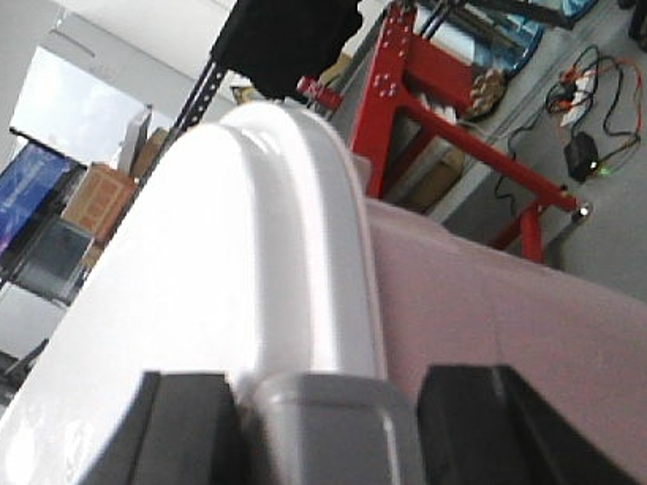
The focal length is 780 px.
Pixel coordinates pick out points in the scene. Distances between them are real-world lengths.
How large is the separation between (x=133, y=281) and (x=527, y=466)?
0.565 ft

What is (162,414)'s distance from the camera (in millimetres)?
99

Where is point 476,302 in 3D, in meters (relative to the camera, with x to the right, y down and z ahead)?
(0.035, 0.014, 0.181)

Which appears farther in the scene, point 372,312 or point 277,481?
point 372,312

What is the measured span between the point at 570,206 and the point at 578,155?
22.9 cm

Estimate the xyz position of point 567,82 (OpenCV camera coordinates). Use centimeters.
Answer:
(92.4, -60.8, 296.8)

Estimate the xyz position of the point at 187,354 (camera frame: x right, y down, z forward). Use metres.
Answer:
(-0.028, 0.023, 0.162)

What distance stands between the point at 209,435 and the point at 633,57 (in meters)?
2.70

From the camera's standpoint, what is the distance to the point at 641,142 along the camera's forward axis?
219.4cm

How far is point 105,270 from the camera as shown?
28.8cm

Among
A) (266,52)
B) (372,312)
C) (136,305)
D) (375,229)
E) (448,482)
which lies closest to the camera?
(448,482)

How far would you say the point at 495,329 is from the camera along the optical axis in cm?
18.2

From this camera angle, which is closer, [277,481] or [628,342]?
[277,481]

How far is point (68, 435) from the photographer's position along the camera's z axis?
250 mm

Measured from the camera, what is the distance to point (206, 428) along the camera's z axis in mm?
95

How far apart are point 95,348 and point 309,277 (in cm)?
14.0

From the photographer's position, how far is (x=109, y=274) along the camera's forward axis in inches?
10.86

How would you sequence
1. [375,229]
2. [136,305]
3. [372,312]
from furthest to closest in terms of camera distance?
[136,305] → [375,229] → [372,312]

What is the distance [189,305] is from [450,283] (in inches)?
2.28

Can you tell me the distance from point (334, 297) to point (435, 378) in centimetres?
3.6

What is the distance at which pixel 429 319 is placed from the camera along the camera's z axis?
161 mm

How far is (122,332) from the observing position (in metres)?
0.23

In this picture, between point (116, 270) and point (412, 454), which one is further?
point (116, 270)
